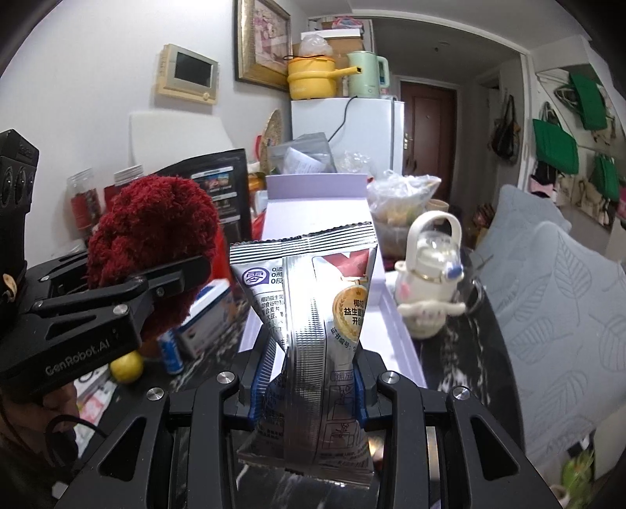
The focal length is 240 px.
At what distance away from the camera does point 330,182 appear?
0.505 metres

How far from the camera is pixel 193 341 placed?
324mm

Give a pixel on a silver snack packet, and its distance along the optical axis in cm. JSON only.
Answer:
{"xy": [309, 333], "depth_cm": 7.7}

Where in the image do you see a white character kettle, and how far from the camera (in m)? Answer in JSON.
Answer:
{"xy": [427, 294], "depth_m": 0.300}

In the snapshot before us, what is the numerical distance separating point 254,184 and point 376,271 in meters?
0.452

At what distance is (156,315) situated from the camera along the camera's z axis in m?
0.119

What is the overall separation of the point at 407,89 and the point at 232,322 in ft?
13.105

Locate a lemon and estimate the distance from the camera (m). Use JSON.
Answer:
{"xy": [125, 366], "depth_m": 0.261}

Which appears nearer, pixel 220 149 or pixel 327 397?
pixel 327 397

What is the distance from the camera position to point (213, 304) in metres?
0.352

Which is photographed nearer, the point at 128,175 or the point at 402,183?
the point at 128,175

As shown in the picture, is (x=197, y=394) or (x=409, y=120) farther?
(x=409, y=120)

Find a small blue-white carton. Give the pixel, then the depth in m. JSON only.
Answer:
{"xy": [207, 313], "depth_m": 0.345}

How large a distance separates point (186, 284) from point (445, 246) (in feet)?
1.016

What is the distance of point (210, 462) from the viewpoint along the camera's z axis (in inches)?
1.62

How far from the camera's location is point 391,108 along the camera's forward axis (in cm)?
82.4

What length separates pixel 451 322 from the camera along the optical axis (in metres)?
0.379

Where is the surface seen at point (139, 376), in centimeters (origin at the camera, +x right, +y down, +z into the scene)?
(-26.3, 17.0, 28.1)

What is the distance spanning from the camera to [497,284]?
1.976 ft

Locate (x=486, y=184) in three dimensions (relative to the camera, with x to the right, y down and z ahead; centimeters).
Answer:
(205.1, -95.2, 209.9)
